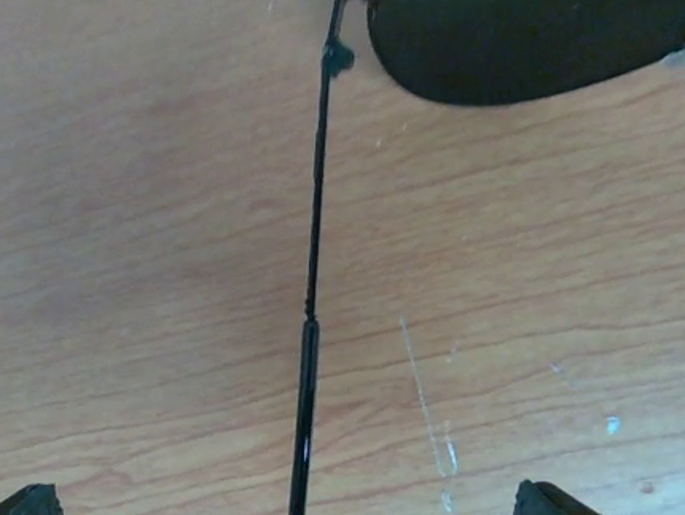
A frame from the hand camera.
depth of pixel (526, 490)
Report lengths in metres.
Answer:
0.091
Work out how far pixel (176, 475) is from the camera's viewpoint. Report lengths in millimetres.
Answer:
148
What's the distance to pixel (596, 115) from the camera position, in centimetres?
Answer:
14.1
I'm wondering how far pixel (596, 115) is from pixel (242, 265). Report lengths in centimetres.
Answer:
8.4
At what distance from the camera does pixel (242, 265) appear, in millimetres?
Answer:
147
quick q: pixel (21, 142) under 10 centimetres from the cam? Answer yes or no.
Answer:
no
